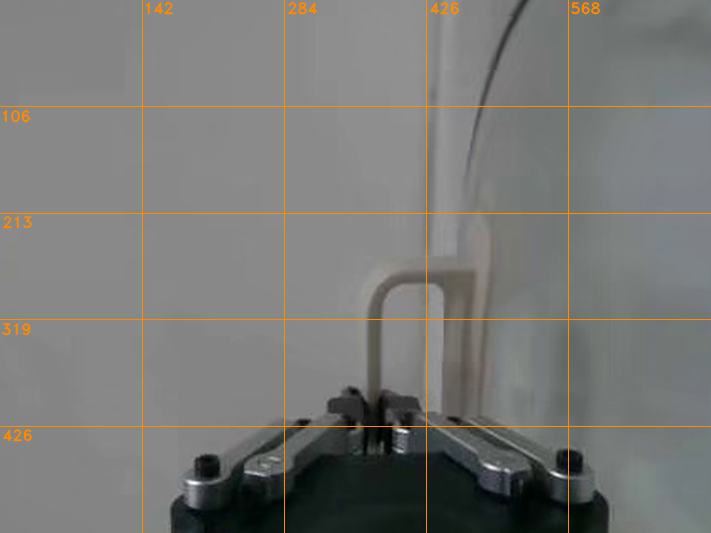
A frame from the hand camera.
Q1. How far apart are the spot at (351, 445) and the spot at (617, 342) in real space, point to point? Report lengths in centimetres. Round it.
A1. 11 cm

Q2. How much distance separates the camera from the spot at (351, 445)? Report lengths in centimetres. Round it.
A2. 20 cm

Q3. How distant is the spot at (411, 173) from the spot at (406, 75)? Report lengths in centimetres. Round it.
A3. 10 cm

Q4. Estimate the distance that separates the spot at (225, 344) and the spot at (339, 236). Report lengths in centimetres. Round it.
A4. 18 cm

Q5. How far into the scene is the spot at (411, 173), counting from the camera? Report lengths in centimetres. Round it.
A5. 58 cm

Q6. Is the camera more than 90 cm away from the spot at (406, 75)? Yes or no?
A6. no

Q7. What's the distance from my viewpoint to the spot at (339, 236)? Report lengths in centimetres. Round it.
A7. 59 cm

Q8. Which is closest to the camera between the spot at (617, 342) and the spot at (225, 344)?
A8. the spot at (617, 342)

